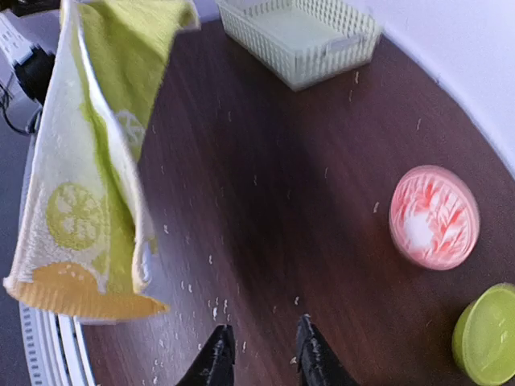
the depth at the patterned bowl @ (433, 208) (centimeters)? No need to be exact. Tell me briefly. 30 centimeters or so.
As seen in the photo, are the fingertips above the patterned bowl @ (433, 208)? No.
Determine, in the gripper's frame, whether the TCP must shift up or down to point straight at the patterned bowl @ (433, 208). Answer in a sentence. Move down.
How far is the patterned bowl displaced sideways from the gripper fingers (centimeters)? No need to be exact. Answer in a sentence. My estimate is 21 centimeters to the right.
